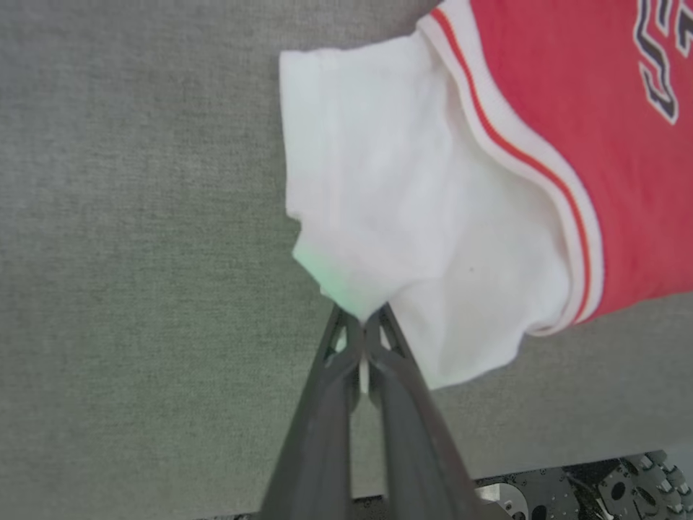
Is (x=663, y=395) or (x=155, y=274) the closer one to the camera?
(x=155, y=274)

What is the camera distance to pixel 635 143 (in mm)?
141

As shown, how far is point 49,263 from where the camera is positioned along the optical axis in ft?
0.396

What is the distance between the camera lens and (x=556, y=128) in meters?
0.132

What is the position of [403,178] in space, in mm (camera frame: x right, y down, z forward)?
(20, -28, 123)

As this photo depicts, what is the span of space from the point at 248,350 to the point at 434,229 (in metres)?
0.083

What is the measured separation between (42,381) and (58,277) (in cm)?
3.8

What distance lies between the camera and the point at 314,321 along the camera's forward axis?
0.458 feet

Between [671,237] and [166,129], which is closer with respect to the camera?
[166,129]

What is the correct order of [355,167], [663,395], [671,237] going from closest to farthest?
1. [355,167]
2. [671,237]
3. [663,395]

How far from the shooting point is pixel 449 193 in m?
0.128

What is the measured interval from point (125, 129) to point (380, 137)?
0.085m

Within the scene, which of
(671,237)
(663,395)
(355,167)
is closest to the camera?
(355,167)

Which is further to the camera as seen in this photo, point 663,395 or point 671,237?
point 663,395

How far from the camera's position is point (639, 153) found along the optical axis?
0.464 feet

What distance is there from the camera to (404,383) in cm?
7.0

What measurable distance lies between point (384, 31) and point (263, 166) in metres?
0.069

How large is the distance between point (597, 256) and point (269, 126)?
132 mm

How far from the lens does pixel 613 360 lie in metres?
0.169

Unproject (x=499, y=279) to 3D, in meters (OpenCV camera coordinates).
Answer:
(0.056, 0.007, 0.127)

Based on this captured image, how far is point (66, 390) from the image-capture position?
12.8cm

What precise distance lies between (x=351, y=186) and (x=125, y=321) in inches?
3.64

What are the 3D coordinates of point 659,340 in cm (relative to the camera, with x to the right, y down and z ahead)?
(16.2, 4.2, 17.2)
